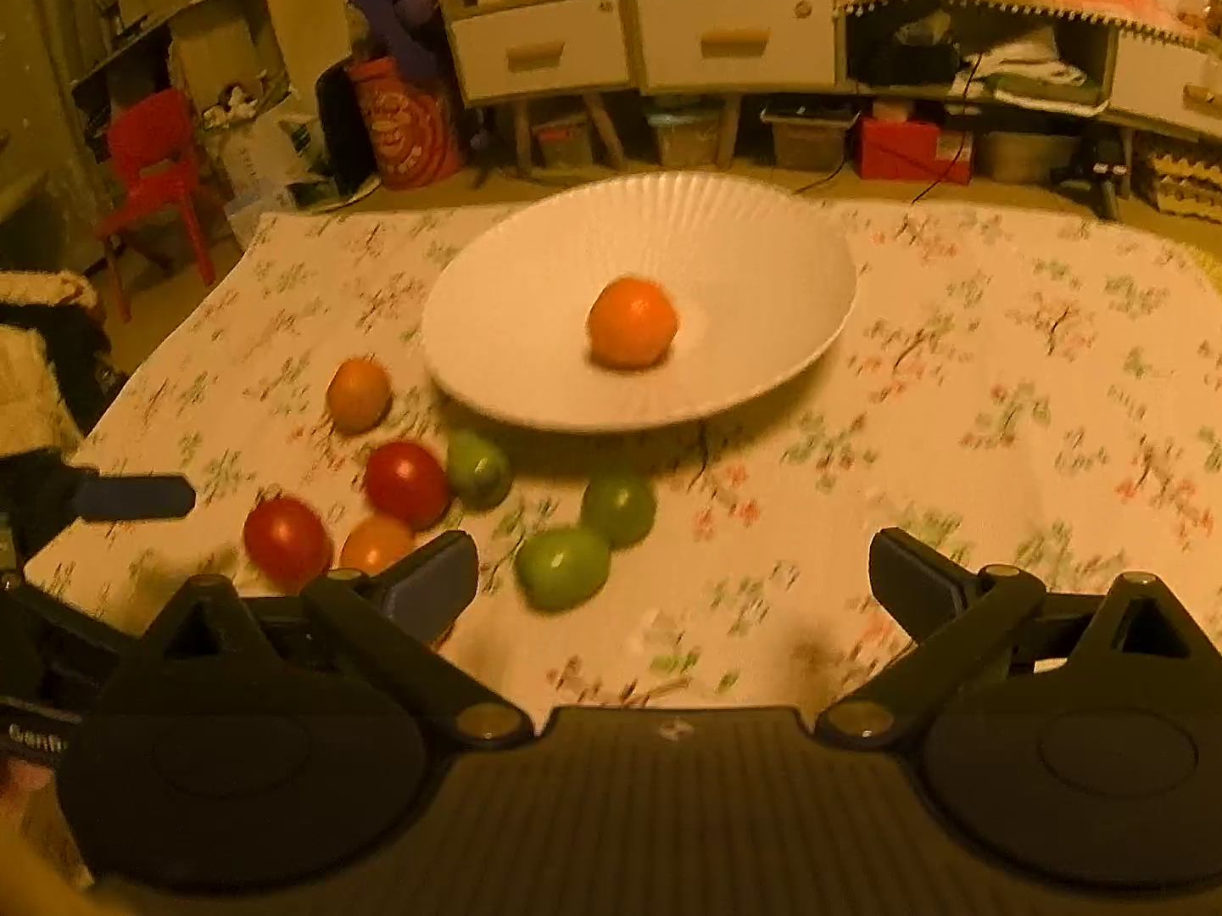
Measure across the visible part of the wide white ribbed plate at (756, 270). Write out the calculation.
Real size ≈ 20.4 cm
Opposite edges: (423, 345), (852, 260)
Size in pixels = √((852 − 423)² + (345 − 260)²) = 437 px
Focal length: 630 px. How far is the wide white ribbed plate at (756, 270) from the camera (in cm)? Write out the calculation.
Distance from the camera = focal length × real size ÷ size in pixels = 630 × 20.4 ÷ 437 = 29.4 cm
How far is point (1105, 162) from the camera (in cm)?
94.2
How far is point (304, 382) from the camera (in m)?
0.33
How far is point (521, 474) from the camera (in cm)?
26.2
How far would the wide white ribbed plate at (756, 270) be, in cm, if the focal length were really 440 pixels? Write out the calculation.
Distance from the camera = focal length × real size ÷ size in pixels = 440 × 20.4 ÷ 437 = 20.5 cm
